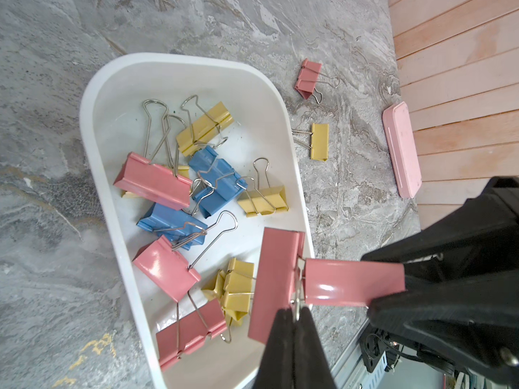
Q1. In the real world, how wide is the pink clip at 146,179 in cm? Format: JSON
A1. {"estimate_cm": 2.6}

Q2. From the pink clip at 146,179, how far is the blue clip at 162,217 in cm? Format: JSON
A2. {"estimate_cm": 3.2}

